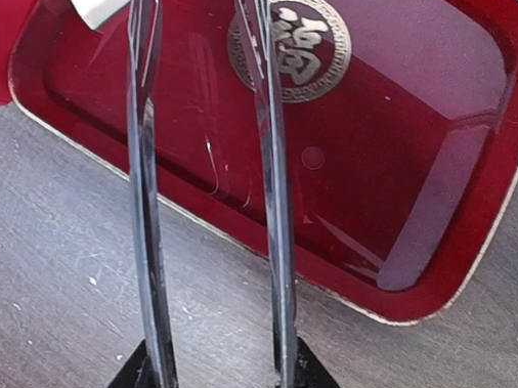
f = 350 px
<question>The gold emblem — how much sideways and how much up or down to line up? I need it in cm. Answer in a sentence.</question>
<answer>The sideways and vertical offset from the gripper's axis to the gold emblem is 3.9 cm right and 8.7 cm up.</answer>
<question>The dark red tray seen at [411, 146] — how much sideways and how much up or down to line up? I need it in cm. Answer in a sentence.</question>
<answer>The sideways and vertical offset from the gripper's axis to the dark red tray seen at [411, 146] is 8.5 cm right and 4.0 cm up.</answer>
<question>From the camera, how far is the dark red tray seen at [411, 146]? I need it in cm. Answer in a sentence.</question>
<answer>The image puts the dark red tray seen at [411, 146] at a depth of 13.9 cm.</answer>
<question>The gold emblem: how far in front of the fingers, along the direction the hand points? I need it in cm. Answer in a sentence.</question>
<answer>Along the gripper's pointing direction, the gold emblem lies ahead of the fingertips by 9.6 cm.</answer>
